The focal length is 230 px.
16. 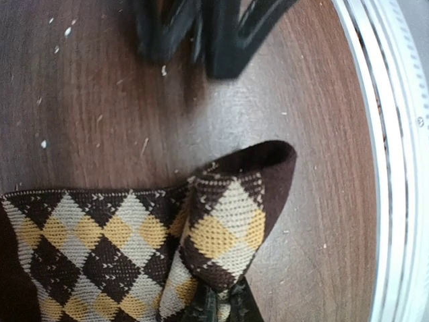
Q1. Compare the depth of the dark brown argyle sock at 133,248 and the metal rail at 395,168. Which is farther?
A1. The metal rail.

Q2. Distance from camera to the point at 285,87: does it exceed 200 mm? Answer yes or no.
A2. No.

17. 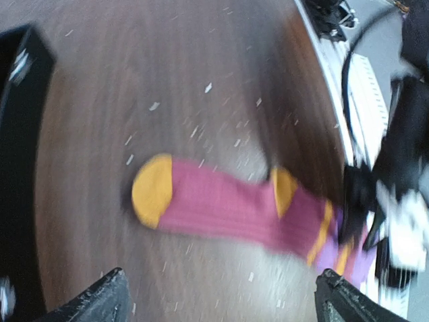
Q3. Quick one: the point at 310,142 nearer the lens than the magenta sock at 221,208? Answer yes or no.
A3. No.

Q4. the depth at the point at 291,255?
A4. 235 mm.

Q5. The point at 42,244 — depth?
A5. 192 mm.

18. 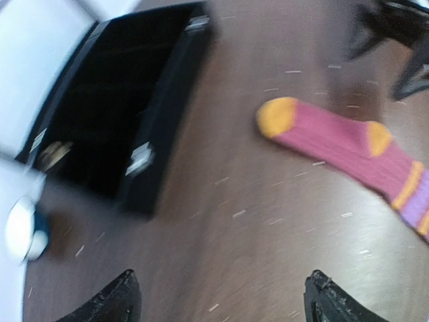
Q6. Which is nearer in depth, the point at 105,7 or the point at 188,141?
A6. The point at 188,141.

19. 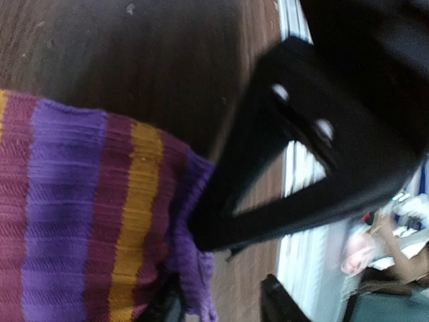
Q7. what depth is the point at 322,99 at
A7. 61 mm.

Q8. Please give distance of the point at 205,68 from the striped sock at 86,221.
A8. 89 mm.

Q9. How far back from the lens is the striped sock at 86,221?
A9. 62 mm.

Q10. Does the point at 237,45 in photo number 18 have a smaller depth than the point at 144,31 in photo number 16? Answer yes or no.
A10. No.

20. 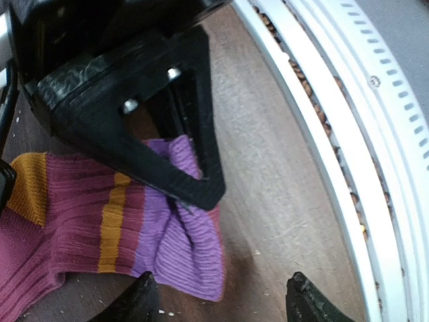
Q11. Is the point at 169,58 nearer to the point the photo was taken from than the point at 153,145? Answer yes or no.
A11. Yes.

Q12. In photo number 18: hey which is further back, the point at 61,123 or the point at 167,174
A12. The point at 61,123.

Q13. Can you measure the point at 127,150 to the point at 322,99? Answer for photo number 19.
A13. 65 mm.

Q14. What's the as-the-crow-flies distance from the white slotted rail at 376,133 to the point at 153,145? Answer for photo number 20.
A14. 154 mm.

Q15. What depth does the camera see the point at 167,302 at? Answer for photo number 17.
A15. 202 mm.

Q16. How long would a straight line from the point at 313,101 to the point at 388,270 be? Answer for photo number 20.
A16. 141 mm.

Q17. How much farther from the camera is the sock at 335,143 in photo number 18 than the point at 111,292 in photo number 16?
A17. 178 mm.

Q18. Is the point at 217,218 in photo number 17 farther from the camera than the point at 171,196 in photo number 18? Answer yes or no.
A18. No.

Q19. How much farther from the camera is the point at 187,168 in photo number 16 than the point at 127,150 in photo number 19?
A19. 32 mm.

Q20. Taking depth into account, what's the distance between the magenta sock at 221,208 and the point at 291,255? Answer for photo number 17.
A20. 100 mm.

